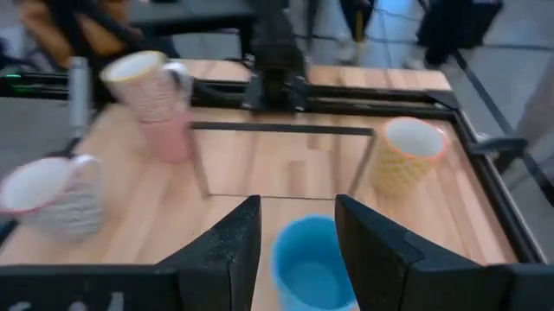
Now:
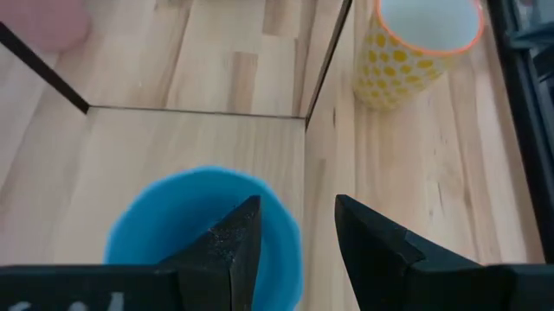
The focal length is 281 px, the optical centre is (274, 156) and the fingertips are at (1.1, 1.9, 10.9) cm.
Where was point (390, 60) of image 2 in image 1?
[395, 163]
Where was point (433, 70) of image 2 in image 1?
[423, 168]
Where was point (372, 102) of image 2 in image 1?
[387, 190]
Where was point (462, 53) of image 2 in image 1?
[438, 157]
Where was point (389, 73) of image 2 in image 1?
[396, 171]
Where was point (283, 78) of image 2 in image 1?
[324, 175]
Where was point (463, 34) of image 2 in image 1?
[435, 147]
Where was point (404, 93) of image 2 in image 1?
[407, 183]
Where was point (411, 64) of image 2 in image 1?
[408, 165]
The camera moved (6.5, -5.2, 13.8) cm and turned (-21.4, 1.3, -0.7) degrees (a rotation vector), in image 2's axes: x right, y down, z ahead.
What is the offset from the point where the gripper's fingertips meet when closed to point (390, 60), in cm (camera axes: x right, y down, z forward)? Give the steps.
In image 1: (395, 163)
Lens distortion: small
Corrected for the turn = (395, 163) rotated by (21.4, -1.3, 0.7) degrees = (395, 56)
Disparity in x = 395 − 390 = 5 px, too small to triangulate
Depth ≈ 23.2 cm
Right of the camera = (x − centre x) × depth ÷ focal length = (390 − 274) × 23.2 ÷ 281 = 9.6 cm
Down from the camera = (y − centre y) × depth ÷ focal length = (60 − 156) × 23.2 ÷ 281 = -7.9 cm
Offset = (right, down, depth) − fingertips = (9.6, -7.9, 23.2) − (1.1, 1.9, 10.9) = (8.5, -9.8, 12.3) cm
Is that point where the fingertips would close? no
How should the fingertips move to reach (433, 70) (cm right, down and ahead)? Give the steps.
In image 1: (423, 168)
Lens distortion: small, but there's too little parallax to triangulate reliably
Depth ≈ 22.5 cm
Right of the camera ≈ 12.9 cm
Down from the camera ≈ -7.0 cm
Offset = (right, down, depth) − fingertips = (12.9, -7.0, 22.5) − (1.1, 1.9, 10.9) = (11.8, -8.9, 11.6) cm
Is that point where the fingertips would close? no
